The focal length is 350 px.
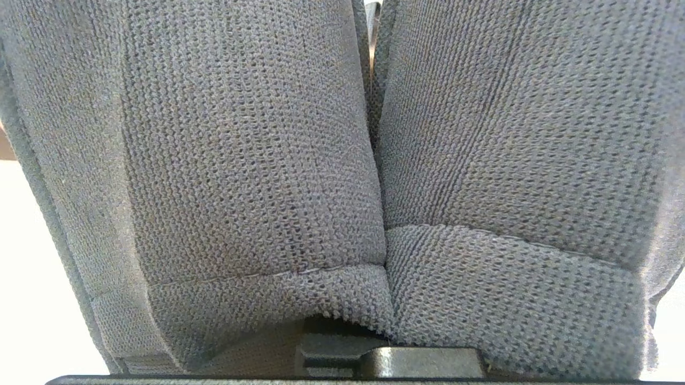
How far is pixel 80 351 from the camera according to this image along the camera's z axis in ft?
2.095

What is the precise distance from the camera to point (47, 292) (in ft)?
2.298

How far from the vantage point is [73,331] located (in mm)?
658

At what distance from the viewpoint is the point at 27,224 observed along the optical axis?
2.570 ft

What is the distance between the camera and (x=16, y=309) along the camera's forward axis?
0.676m
